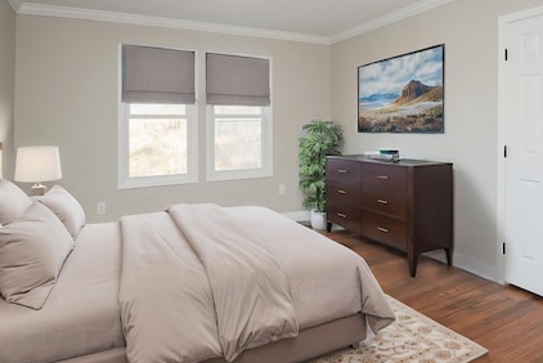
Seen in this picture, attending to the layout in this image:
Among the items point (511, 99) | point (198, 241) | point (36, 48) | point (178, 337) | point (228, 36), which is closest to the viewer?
point (178, 337)

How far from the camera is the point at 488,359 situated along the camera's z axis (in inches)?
88.0

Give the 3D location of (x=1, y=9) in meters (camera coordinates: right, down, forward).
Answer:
(-2.26, -1.44, 3.64)

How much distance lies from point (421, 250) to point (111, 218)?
328cm

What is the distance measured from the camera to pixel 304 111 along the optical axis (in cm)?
560

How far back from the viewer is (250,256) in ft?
7.02

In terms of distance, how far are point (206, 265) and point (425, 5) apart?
11.1ft

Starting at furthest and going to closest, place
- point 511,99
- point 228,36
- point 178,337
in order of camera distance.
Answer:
point 228,36 → point 511,99 → point 178,337

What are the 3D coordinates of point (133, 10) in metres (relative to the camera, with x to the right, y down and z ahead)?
(-1.42, -1.76, 4.40)

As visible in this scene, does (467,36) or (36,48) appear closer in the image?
(467,36)

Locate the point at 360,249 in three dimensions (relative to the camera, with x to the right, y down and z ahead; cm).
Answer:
(97, 73, 439)

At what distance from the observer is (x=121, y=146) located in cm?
468

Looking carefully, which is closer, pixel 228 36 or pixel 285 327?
pixel 285 327

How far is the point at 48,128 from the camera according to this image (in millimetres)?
4345

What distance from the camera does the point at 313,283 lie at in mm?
2153

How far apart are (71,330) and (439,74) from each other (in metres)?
3.67

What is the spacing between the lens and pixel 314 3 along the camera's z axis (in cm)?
413

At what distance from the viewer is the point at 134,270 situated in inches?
78.1

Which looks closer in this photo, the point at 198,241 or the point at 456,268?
the point at 198,241

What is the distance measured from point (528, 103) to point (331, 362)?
244 cm

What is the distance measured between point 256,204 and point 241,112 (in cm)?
119

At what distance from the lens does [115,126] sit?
4.62 m

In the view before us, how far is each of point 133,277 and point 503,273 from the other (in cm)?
296
